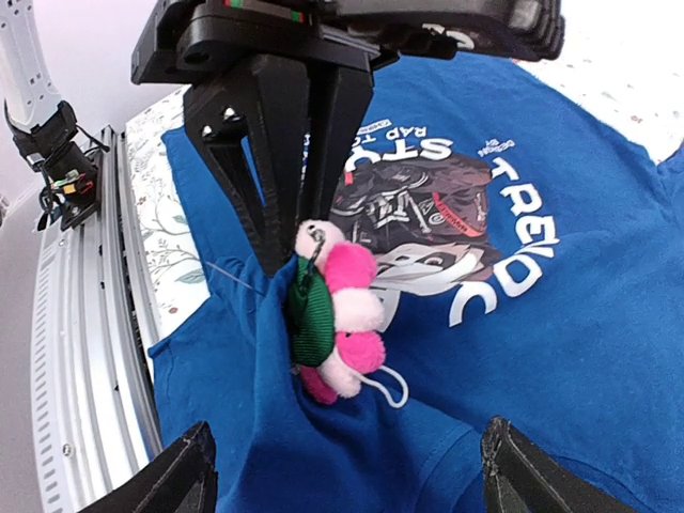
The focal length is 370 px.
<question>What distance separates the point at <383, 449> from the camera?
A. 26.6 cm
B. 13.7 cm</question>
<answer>B.</answer>
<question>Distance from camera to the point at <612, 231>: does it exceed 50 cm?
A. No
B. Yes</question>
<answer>A.</answer>
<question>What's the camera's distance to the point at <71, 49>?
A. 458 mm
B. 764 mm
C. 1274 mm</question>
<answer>A.</answer>
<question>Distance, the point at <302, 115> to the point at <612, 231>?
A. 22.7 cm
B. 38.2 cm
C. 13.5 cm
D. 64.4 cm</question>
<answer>A.</answer>
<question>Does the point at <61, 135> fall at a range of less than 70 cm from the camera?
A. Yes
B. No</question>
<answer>A.</answer>
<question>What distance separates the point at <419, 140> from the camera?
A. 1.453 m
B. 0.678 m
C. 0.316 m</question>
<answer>C.</answer>
